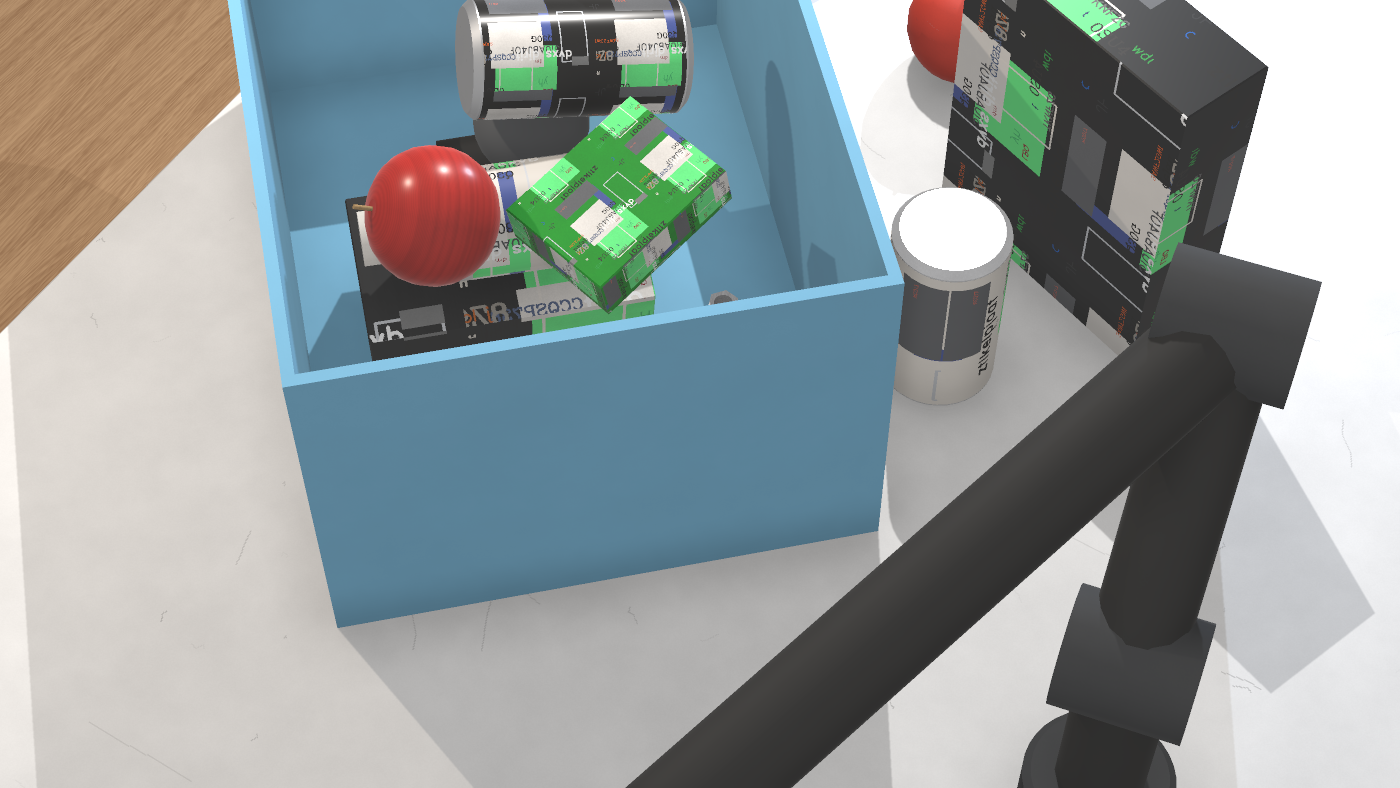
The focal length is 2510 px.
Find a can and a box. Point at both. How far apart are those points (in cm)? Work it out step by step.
Can: at (572, 57), depth ≈ 135.3 cm
Box: at (1102, 142), depth ≈ 135.5 cm
Difference in the image plane ≈ 28.9 cm
Depth difference = 135.5 - 135.3 = 0.2 cm
Distance = sqrt(difference in the image plane^2 + depth difference^2) = sqrt(28.9^2 + 0.2^2) = 28.9 cm
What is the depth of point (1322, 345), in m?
1.462
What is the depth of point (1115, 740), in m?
1.186
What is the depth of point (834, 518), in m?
1.367
